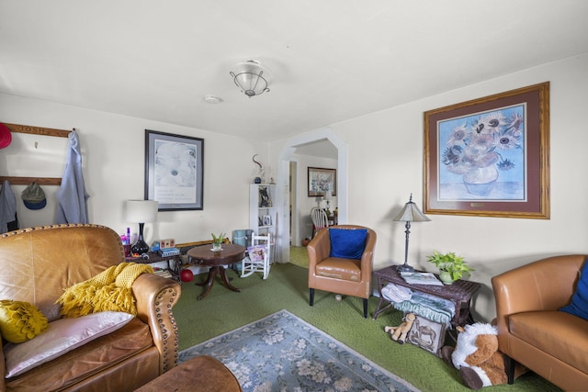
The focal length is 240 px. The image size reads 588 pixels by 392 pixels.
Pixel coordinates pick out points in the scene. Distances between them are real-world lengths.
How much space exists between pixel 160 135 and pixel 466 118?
147 inches

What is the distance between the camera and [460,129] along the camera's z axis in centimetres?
235

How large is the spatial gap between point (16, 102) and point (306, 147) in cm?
408

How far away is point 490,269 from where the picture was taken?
2.17 metres

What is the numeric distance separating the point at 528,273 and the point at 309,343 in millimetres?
1717

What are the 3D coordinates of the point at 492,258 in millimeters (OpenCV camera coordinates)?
(1783, 560, 2164)

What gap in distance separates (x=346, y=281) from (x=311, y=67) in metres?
2.03

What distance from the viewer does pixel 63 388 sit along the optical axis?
1109 mm

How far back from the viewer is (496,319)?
169 cm

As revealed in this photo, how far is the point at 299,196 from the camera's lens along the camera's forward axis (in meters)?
5.79

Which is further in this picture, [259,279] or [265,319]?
[259,279]

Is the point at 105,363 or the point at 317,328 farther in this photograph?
the point at 317,328

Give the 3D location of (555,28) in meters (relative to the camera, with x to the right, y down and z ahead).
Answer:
(1.63, -1.04, 1.51)

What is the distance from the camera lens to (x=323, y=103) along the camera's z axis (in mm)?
2721

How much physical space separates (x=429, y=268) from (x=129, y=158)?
3.91 m

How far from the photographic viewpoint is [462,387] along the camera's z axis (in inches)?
62.3

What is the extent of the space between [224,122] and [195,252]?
184 cm

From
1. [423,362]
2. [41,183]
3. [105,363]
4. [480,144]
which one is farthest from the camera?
[41,183]

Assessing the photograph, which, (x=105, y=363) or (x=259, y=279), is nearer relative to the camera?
(x=105, y=363)

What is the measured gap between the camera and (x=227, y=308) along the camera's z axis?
8.70 ft

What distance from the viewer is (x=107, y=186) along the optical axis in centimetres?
306

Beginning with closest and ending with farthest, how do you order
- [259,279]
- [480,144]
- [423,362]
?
[423,362] < [480,144] < [259,279]

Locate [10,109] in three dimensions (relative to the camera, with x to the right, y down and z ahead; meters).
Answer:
(-2.95, -0.90, 2.51)
